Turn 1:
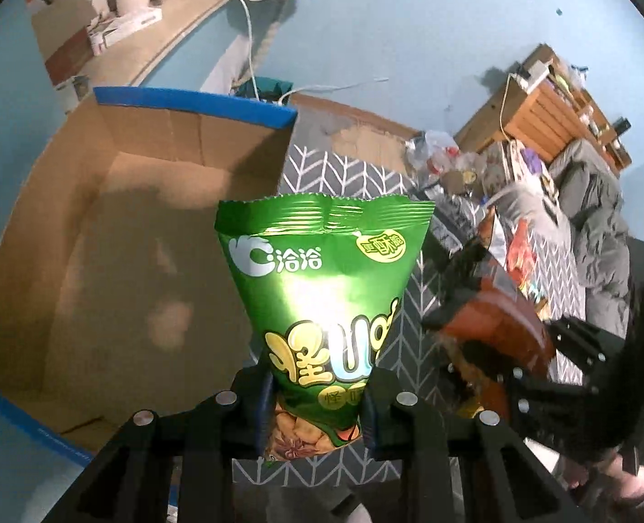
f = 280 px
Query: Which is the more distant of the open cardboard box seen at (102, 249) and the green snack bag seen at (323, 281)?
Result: The open cardboard box.
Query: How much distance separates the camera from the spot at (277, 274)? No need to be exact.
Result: 3 inches.
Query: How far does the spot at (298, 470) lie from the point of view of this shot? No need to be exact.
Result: 8 inches.
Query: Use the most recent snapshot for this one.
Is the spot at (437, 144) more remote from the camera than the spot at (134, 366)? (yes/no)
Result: Yes.
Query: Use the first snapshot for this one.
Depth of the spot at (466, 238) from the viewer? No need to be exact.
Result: 12 inches.
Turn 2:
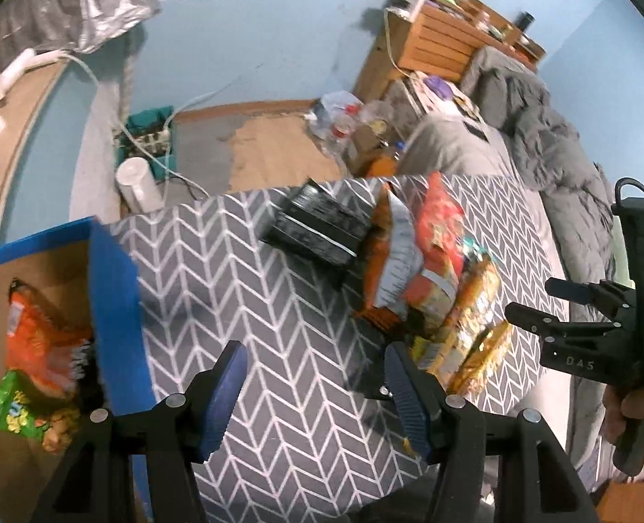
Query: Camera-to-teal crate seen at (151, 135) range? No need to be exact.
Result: 38 inches.
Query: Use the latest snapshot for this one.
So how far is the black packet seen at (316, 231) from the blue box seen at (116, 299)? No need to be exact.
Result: 8 inches.
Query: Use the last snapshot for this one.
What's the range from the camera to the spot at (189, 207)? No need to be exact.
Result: 11 inches.
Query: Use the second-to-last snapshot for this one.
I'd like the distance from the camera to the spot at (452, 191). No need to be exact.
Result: 45 inches.
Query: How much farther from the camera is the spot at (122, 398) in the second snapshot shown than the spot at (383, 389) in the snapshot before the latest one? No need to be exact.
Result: 2 inches.
